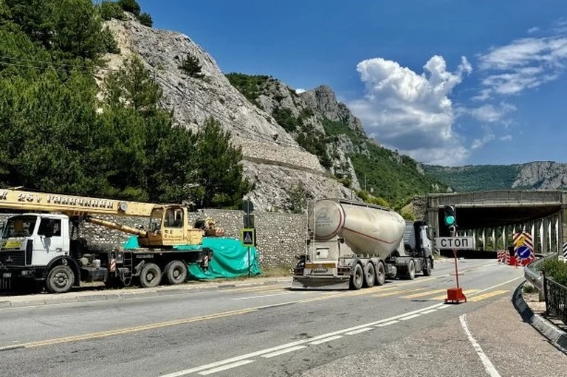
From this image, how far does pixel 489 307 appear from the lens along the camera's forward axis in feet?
51.8

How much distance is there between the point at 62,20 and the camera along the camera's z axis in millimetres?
57912

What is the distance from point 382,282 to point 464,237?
6.37m

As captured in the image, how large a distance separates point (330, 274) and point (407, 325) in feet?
33.0

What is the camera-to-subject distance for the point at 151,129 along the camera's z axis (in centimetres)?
3523

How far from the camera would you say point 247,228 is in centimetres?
2753

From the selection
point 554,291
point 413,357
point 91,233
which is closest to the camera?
point 413,357

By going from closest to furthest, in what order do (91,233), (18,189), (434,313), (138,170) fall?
1. (434,313)
2. (18,189)
3. (91,233)
4. (138,170)

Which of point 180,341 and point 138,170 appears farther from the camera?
point 138,170

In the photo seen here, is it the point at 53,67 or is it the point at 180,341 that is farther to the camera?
the point at 53,67

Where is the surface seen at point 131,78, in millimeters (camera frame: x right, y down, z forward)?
(-13312, -9649, 47429)

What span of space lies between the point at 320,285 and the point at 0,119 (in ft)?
56.7

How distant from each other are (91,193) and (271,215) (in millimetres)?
11744

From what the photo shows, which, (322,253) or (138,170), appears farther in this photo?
(138,170)

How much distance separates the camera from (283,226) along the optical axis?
36099 mm

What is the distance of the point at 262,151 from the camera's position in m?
70.6

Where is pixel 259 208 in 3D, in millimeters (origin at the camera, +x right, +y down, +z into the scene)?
(-2602, 2173, 58171)

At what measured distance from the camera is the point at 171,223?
24441 mm

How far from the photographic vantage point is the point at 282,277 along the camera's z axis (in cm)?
3014

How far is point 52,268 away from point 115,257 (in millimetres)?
2685

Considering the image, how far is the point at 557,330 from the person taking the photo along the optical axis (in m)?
10.3

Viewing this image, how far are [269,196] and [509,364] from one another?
56189 mm

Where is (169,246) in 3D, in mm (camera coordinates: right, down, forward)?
(-5144, 2602, 24224)
